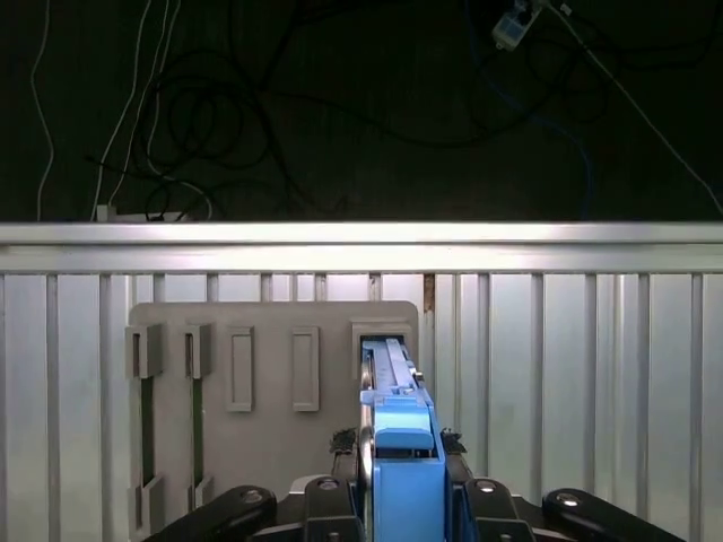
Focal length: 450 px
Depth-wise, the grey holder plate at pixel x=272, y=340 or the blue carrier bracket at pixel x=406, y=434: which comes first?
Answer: blue carrier bracket
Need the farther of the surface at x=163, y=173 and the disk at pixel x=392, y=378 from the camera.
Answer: surface at x=163, y=173
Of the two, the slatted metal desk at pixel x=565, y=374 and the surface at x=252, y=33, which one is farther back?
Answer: surface at x=252, y=33
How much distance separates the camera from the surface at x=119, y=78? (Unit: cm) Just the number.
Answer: 115.7
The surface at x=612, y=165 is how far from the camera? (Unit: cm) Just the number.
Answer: 114.8
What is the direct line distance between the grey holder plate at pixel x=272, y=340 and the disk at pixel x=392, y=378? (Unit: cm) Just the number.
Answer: 15.3
